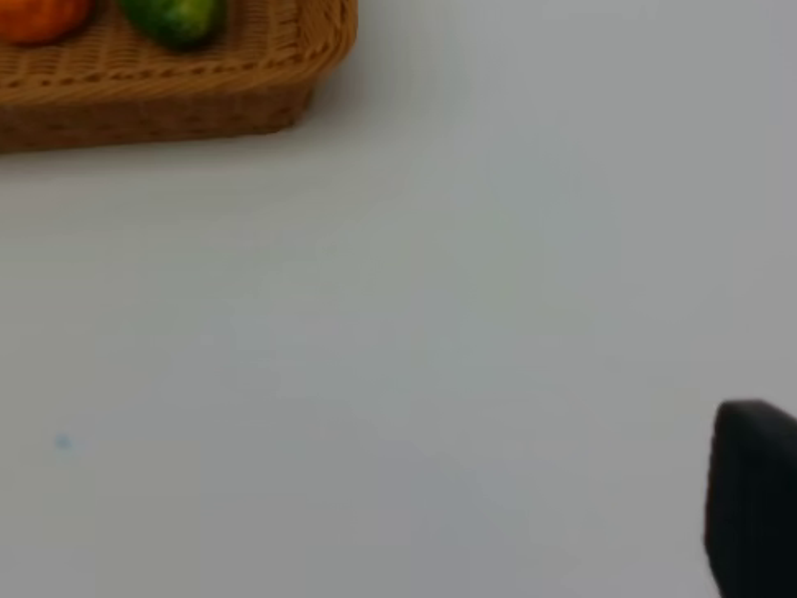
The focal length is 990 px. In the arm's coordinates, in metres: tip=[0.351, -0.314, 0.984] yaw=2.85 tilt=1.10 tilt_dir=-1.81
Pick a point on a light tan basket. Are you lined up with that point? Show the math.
Light tan basket: at (78, 89)
Where the gripper would land if lowered straight down: below the image
Gap right in the image ≈ -0.132 m
Gap up in the image ≈ 0.297 m
Image right, in the arm's axes = (cos(yaw), sin(yaw)) = (cos(2.85), sin(2.85)) = (-0.958, 0.287)
Image up, in the arm's axes = (-sin(yaw), cos(yaw)) = (-0.287, -0.958)
Move = gap right * image right + gap up * image up = -0.132 * (-0.958, 0.287) + 0.297 * (-0.287, -0.958) = (0.041, -0.322) m
Goal = tip + move = (0.351, -0.314) + (0.041, -0.322) = (0.392, -0.636) m
Distance to move = sqrt(0.041^2 + (-0.322)^2) = 0.325 m
Lined up (within 0.02 m)? 0.325 >= 0.02, so no
